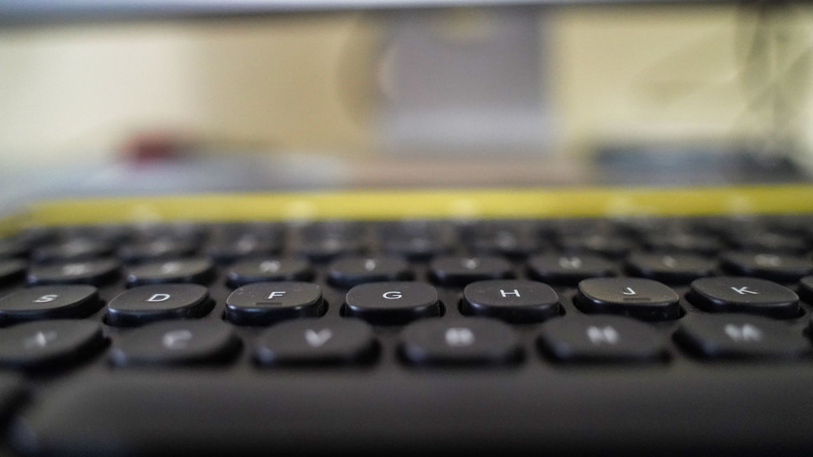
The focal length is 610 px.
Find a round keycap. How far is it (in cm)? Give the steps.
Pixel: (176, 344)
Edges: (112, 349), (237, 339)
Span in the image = √((237 - 112)² + (349 - 339)²) = 125 px
True span ≈ 1.6 cm
Depth = focal length · true span / span in the image = 610 · 1.6 / 125 = 7.8 cm
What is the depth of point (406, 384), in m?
0.069
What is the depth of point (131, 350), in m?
0.074
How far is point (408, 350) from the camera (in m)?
0.073
